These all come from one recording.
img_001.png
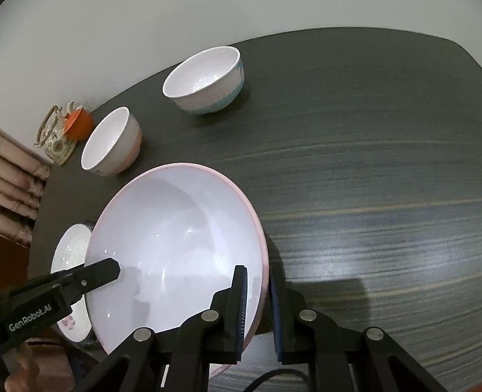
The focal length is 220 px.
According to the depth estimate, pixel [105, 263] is 15.3 cm from the camera.
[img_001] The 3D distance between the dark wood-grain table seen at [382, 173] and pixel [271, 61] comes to 24.9 cm.
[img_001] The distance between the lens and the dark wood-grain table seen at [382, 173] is 18.1 cm.
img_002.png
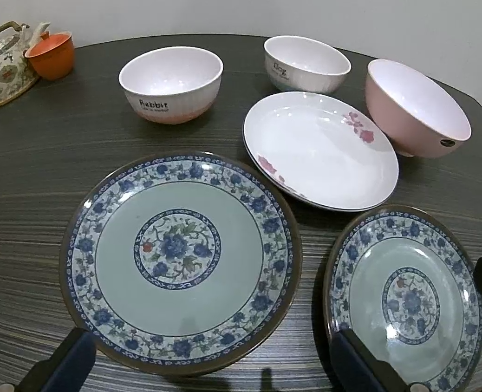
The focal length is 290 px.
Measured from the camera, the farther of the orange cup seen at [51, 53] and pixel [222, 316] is the orange cup seen at [51, 53].
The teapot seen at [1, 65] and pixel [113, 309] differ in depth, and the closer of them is pixel [113, 309].
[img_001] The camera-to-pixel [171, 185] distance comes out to 16.9 cm.
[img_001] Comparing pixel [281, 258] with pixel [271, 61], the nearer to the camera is pixel [281, 258].
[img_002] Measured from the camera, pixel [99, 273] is 20.6 cm away.
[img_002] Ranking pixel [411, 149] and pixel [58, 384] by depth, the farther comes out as pixel [411, 149].
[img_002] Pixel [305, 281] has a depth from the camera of 22.6 cm.
